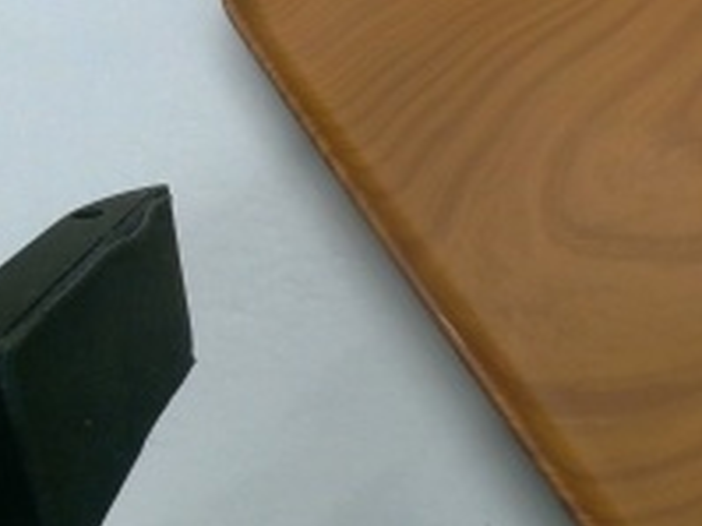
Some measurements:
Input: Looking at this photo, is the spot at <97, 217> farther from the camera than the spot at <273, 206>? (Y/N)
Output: N.
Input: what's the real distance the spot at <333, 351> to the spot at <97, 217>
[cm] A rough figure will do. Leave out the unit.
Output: 9
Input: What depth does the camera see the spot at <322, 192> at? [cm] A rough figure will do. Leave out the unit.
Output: 19
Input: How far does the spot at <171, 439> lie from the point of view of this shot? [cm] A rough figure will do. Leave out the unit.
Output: 18
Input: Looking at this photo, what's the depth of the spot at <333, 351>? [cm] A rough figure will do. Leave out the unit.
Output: 18
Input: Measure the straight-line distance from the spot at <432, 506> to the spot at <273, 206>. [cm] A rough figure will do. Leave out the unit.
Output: 8
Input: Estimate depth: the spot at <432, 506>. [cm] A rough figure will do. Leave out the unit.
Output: 16
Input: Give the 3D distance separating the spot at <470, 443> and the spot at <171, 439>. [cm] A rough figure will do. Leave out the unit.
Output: 7
